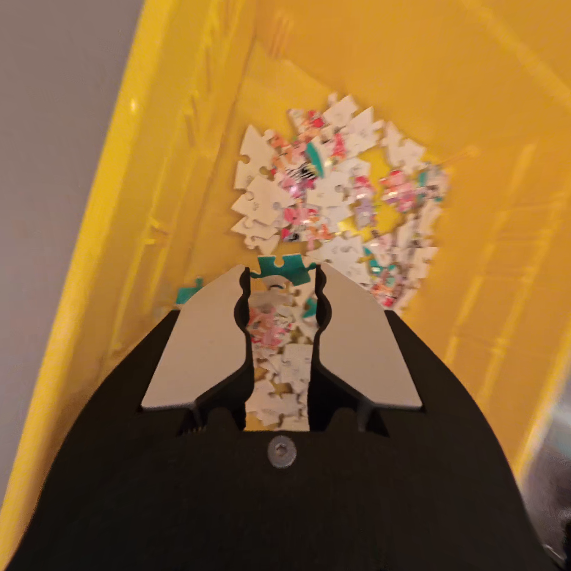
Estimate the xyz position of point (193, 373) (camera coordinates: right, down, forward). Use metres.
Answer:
(-0.026, 0.025, 0.069)

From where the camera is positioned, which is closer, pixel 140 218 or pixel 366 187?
pixel 140 218

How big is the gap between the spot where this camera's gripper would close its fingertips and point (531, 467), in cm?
44.1

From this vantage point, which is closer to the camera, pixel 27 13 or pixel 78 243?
pixel 78 243

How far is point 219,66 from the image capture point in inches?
3.92

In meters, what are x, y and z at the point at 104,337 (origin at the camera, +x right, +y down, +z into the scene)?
(-0.059, 0.017, 0.078)

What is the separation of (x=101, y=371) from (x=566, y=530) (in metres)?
0.708

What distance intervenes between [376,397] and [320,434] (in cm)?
2.0

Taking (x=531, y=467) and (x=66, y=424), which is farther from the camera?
(x=531, y=467)

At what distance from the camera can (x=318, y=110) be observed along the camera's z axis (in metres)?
0.166

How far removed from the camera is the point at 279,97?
6.19 inches

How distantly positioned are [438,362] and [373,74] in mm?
170

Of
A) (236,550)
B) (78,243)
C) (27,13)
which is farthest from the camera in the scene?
(27,13)

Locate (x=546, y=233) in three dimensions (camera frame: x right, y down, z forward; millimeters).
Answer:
(154, -31, 142)

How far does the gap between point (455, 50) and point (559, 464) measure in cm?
51.5

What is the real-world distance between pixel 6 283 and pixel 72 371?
0.407 feet

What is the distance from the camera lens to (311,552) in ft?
0.123

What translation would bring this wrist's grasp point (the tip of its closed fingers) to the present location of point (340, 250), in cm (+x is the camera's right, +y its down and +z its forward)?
(4.3, -1.7, 3.8)

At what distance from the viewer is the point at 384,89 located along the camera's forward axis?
0.507 feet

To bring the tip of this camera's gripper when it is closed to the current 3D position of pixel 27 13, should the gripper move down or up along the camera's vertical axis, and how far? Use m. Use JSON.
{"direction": "up", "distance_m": 0.129}

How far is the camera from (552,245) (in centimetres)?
13.8

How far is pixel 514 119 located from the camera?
0.149m

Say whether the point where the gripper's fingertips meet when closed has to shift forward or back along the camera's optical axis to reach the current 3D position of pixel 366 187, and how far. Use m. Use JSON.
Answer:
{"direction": "forward", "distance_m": 0.035}

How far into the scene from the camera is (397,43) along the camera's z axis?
127 millimetres

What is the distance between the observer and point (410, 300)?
20.8 centimetres

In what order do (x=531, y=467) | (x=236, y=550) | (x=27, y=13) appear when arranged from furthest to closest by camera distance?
(x=531, y=467) > (x=27, y=13) > (x=236, y=550)

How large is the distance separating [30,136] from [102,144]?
33mm
